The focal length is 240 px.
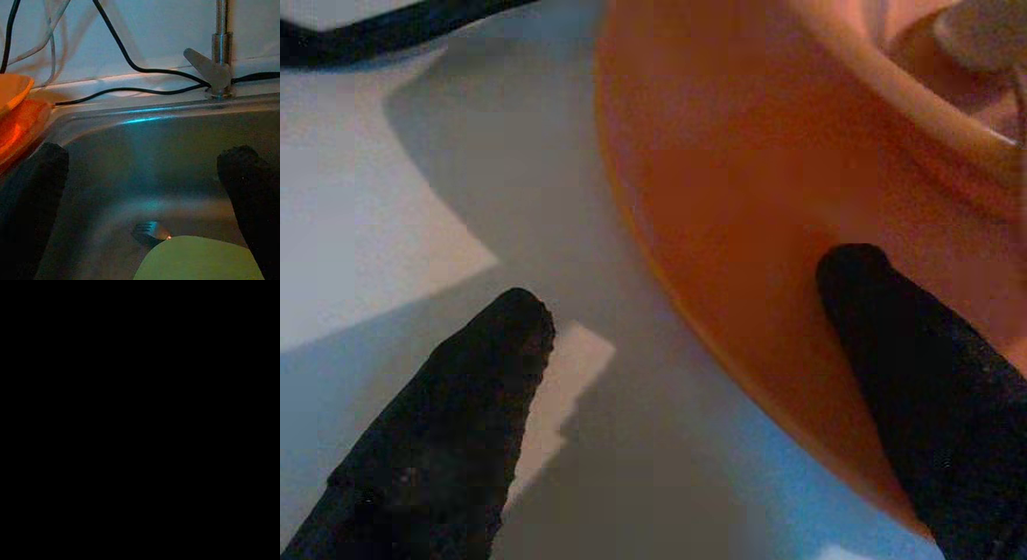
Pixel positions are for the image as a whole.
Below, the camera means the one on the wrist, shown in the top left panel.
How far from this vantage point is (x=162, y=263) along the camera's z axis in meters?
0.32

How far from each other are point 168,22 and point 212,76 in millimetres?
109

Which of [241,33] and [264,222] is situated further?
[241,33]

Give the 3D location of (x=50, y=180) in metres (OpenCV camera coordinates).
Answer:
(-0.031, 0.014, 0.079)

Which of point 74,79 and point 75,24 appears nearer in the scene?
point 75,24

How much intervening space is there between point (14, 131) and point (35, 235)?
24.8 cm

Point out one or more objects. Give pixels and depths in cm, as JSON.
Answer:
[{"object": "metal fork", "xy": [151, 232], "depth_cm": 37.3}]

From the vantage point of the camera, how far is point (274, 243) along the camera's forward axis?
2.73 inches

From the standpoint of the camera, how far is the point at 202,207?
0.38m

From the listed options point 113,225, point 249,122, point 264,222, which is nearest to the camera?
point 264,222

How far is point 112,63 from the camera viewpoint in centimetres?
40.7

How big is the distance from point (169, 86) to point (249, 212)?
0.34 meters

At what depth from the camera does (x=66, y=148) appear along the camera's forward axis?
313 millimetres

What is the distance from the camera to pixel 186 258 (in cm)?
32.2

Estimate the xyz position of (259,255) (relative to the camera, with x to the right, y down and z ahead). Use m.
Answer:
(0.038, 0.037, 0.077)

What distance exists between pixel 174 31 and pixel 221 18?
69 millimetres

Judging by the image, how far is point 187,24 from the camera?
0.35 metres

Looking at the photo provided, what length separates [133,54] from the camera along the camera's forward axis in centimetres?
38.3
